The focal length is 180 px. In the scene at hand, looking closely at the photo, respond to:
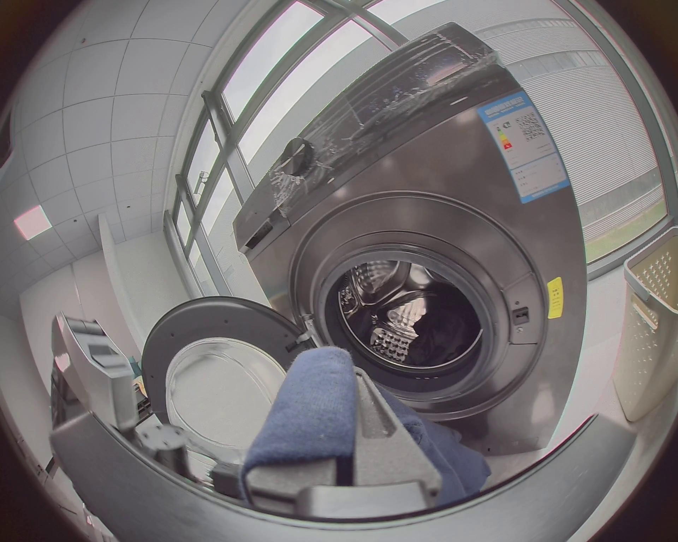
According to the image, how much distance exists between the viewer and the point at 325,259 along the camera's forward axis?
31.7 centimetres

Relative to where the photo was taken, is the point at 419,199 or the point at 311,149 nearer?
the point at 419,199

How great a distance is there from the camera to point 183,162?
6.775 ft

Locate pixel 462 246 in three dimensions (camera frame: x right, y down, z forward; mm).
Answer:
(147, -28, 195)

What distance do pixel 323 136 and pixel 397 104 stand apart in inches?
4.33

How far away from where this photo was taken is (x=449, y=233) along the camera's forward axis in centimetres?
19.8

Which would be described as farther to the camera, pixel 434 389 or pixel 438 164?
pixel 434 389

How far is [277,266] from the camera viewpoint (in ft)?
1.286

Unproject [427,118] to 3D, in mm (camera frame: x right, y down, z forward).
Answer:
(97, -167, 155)

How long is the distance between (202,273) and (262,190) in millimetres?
3399

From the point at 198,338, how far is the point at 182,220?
3.644 metres

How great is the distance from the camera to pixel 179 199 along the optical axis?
2462 millimetres

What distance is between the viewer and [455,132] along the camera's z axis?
14.8 cm

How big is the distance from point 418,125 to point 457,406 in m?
0.461

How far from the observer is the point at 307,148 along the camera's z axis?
0.241m

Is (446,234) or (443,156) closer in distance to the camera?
(443,156)

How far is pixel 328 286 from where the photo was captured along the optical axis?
32.9 cm

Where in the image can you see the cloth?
(311,402)
